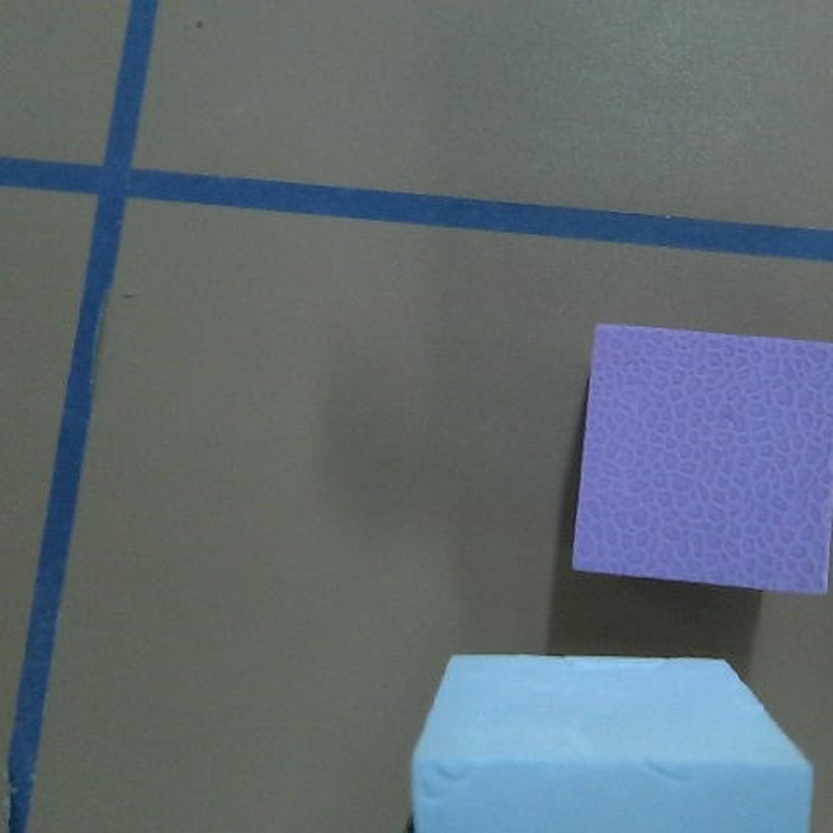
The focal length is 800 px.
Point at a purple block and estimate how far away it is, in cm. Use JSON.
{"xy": [710, 429], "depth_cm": 19.4}
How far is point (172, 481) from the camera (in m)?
0.263
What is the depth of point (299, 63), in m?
0.270
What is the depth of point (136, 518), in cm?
26.3
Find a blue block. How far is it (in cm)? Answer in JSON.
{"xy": [556, 745], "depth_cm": 11.8}
